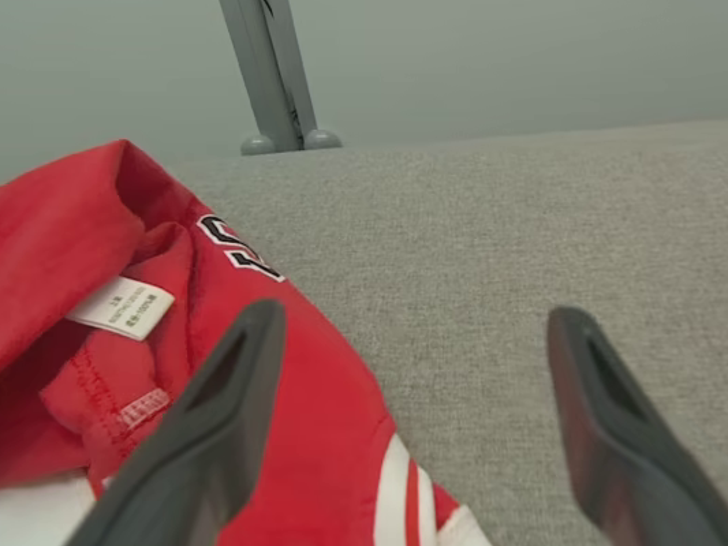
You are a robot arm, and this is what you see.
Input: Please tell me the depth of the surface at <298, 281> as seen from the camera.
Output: 29.5 centimeters
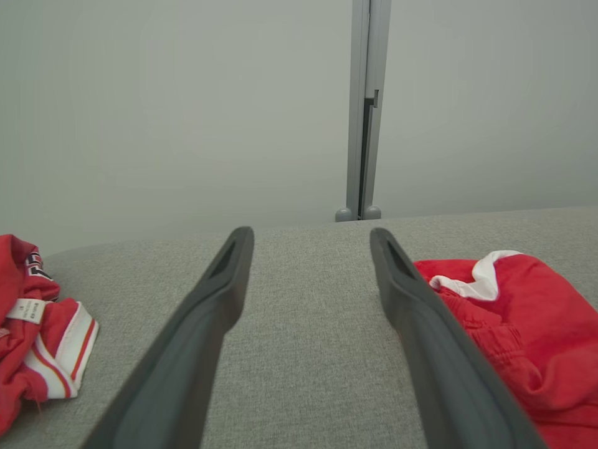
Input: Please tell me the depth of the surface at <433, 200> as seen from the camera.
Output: 71.1 centimeters
